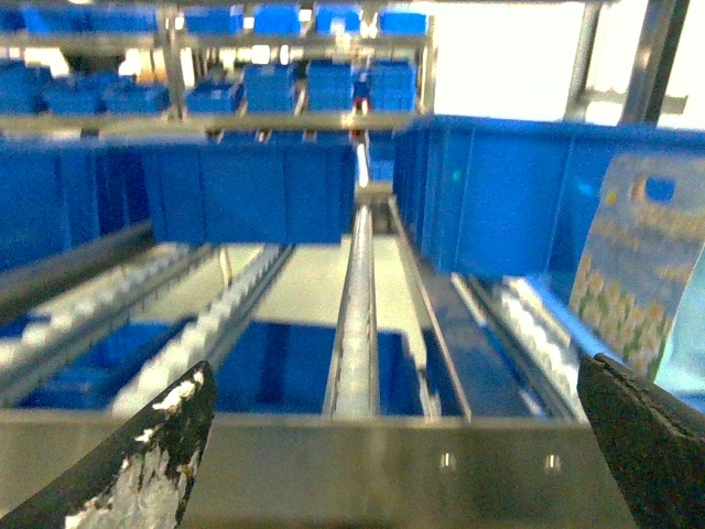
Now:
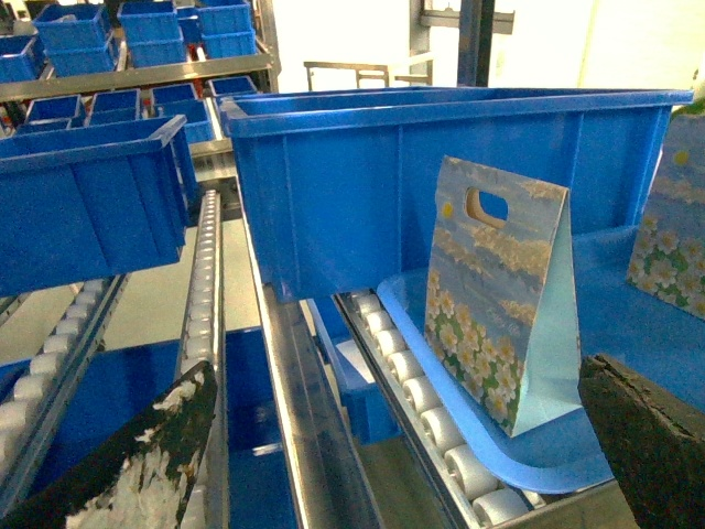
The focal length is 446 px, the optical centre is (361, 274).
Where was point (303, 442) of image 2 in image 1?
[455, 358]
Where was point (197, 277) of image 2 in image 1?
[353, 260]
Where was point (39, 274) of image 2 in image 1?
[234, 234]
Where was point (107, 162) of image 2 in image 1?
[308, 155]
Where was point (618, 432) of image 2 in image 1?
on the gripper
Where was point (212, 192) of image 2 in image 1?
[366, 207]
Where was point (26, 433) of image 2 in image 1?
[227, 325]
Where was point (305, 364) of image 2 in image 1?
[457, 314]
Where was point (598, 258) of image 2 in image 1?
out of view
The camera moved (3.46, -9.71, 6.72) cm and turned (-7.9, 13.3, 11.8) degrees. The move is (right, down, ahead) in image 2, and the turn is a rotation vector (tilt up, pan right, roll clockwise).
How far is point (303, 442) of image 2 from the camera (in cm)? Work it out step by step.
Match in image 1: (455, 358)
Lens distortion: small
With the camera's turn undone = (455, 358) rotated by (7.9, -13.3, -11.8) degrees = (358, 285)
Disparity in y = 285 − 442 = -157 px
Pixels from centre = 285 − 274 = 11 px
Depth = (focal length × move down − pixels from centre × move ahead) / disparity = (446 × (-9.71) − 11 × 6.72) / (-157) = (-4330.66 − 73.92) / (-157) = -4404.58 / (-157) = 28.1 cm
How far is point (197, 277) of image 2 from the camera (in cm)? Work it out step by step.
Match in image 1: (353, 260)
Lens distortion: small
With the camera's turn undone = (353, 260) rotated by (7.9, -13.3, -11.8) degrees = (237, 210)
Disparity in y = 210 − 277 = -67 px
Pixels from centre = 210 − 274 = -64 px
Depth = (focal length × move down − pixels from centre × move ahead) / disparity = (446 × (-9.71) − (-64) × 6.72) / (-67) = (-4330.66 − (-430.08)) / (-67) = -3900.58 / (-67) = 58.2 cm
